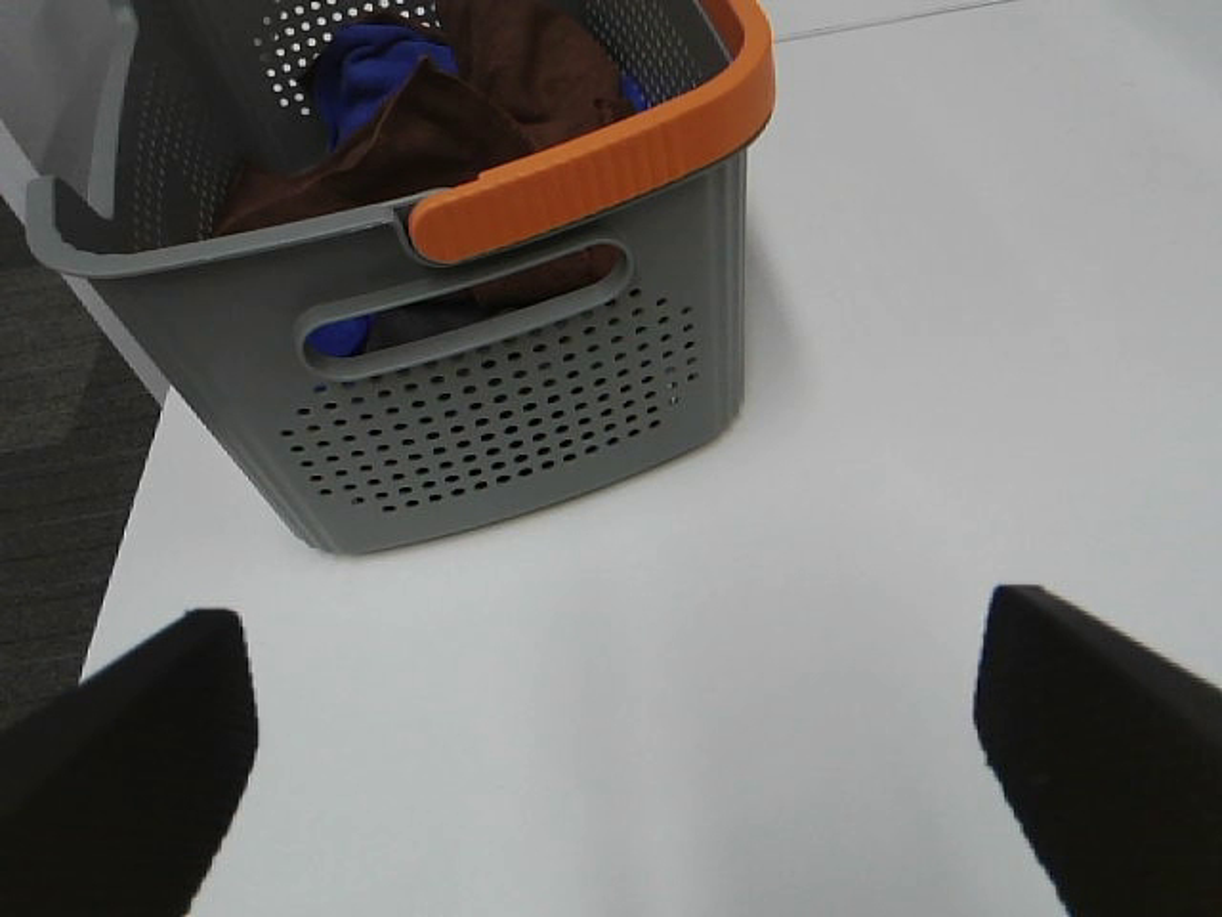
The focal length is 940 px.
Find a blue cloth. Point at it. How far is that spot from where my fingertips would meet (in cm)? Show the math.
Where the fingertips would meet: at (607, 664), depth ≈ 12.1 cm
Blue cloth: at (371, 58), depth ≈ 59.8 cm
Ahead = object depth − fingertip depth = 59.8 − 12.1 = 47.7 cm
Right of the fingertips ≈ -14.9 cm
Down from the fingertips ≈ -25.8 cm
Distance = √(ahead² + right² + down²) = √(47.7² + (-14.9)² + (-25.8)²) = 56.2 cm
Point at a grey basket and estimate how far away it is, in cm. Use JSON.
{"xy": [499, 419], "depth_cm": 38.5}
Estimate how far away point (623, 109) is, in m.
0.500
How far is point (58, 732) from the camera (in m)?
0.087
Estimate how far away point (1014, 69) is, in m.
0.631
